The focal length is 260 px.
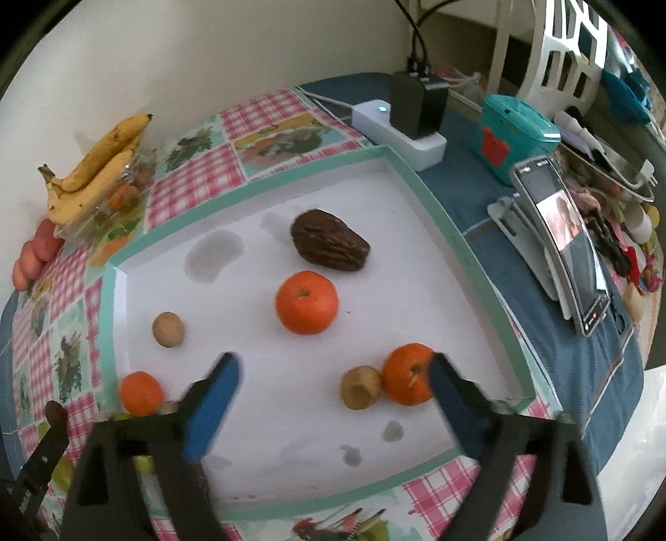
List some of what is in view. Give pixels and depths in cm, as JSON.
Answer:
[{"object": "white tray", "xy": [453, 235], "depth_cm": 16.2}, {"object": "dark wrinkled avocado", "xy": [329, 246], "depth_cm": 16.3}, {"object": "small round brown fruit", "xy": [168, 328], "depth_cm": 15.3}, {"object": "orange", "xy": [408, 373], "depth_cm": 12.5}]

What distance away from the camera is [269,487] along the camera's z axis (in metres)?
0.13

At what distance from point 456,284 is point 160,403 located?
9.13 inches

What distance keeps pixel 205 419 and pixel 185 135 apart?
42.5cm

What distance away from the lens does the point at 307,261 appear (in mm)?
187

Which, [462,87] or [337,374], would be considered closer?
[337,374]

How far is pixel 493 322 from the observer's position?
14.4cm

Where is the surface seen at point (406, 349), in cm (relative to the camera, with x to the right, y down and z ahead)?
(4.2, 3.6, 13.5)

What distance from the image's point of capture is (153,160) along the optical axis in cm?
27.6

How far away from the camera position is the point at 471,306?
0.16m

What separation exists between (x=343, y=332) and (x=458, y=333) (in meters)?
0.08

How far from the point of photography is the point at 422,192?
7.05 inches

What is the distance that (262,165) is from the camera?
235 millimetres

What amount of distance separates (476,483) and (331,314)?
0.12m

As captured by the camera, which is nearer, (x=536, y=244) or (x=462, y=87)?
(x=536, y=244)

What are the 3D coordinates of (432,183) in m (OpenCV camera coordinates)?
(0.098, -0.100, 0.221)

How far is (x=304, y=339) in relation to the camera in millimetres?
164

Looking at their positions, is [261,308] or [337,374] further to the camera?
[261,308]
